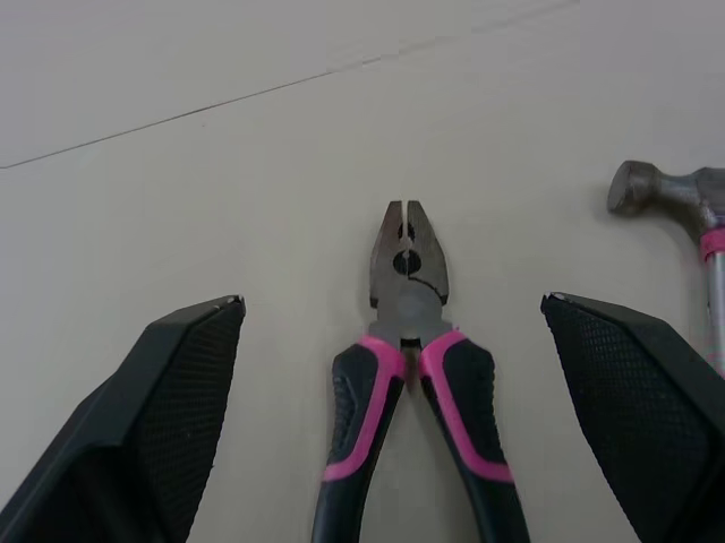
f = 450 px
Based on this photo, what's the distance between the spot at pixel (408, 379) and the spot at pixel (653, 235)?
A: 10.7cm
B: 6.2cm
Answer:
A
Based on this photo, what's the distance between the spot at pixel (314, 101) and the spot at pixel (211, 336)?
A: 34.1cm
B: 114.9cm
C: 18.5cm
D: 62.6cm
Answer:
C
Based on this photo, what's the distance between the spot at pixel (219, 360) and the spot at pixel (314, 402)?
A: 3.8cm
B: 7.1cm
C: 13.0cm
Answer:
B
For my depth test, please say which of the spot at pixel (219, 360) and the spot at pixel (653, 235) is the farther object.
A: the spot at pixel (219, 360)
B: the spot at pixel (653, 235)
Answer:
B
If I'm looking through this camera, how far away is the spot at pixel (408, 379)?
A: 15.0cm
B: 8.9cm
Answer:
A
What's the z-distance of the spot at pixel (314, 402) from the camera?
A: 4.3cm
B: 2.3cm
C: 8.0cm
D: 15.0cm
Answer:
D
